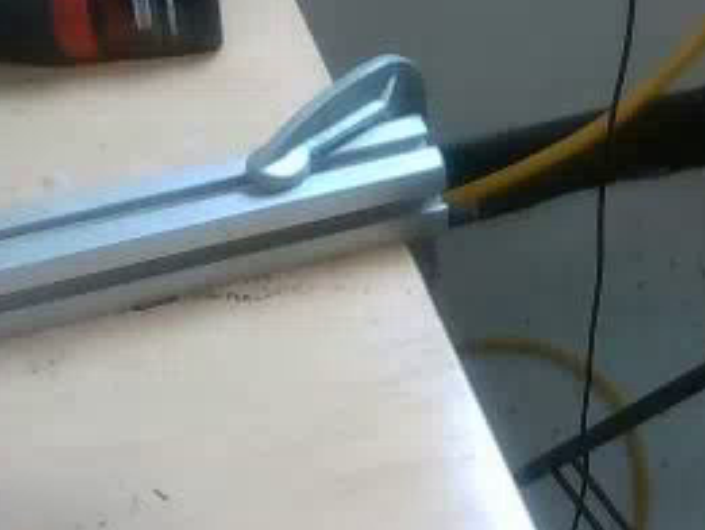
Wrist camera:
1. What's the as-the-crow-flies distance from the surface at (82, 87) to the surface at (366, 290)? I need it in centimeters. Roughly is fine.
They're about 18cm apart.
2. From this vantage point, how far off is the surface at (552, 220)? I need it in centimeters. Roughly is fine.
204cm or so.
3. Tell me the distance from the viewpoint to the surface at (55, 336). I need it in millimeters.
It's roughly 582mm from the lens.
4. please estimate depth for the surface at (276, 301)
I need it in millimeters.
Around 587mm.
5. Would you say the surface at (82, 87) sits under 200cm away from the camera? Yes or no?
yes
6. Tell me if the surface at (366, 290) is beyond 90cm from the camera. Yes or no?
no
